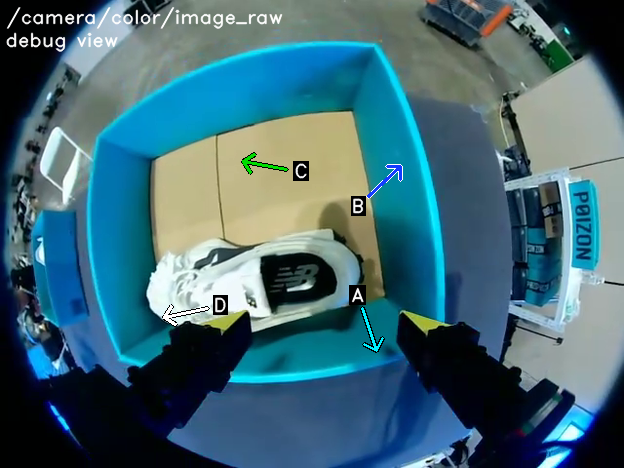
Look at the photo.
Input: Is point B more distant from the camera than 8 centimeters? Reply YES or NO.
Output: YES.
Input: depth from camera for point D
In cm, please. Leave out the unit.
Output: 19.3
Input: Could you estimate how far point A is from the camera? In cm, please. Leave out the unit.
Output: 15.4
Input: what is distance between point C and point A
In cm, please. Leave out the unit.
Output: 28.4
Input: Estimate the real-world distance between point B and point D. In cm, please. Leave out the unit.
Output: 33.0
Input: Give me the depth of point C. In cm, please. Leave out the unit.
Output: 26.2
